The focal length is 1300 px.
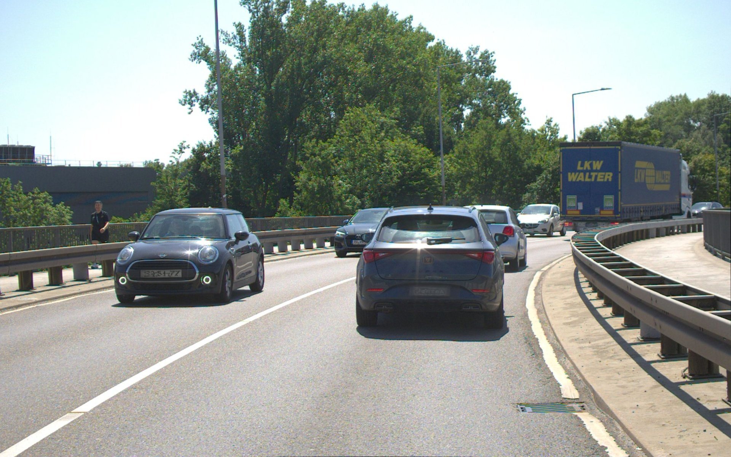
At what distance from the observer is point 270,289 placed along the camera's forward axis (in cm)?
2228

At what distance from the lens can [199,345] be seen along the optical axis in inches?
543

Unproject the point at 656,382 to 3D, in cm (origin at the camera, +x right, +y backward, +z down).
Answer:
(229, -1018, 123)

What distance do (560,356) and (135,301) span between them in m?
8.98

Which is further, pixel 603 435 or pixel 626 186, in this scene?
pixel 626 186

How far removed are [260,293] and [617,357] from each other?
34.1 feet

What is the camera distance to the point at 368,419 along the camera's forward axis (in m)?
9.18

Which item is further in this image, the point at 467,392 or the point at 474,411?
the point at 467,392

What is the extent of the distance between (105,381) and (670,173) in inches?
2039

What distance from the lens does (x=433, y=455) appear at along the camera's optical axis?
25.6 feet

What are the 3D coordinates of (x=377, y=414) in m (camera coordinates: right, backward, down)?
(0.11, -9.24, 1.34)

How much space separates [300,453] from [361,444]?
489 mm

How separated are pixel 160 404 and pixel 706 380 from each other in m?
4.12

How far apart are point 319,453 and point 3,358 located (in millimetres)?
5806

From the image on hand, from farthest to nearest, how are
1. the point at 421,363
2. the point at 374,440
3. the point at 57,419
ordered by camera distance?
the point at 421,363
the point at 57,419
the point at 374,440

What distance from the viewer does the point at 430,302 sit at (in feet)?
46.5

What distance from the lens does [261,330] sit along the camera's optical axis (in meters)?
15.2

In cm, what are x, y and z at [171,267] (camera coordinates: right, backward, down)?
(-287, -1949, 65)

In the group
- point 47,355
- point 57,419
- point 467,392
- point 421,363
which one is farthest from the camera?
point 47,355

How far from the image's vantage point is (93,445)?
8.16 metres

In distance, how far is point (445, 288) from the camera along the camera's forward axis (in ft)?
46.4

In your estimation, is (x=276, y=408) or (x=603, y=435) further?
(x=276, y=408)

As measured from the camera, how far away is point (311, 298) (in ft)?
66.6
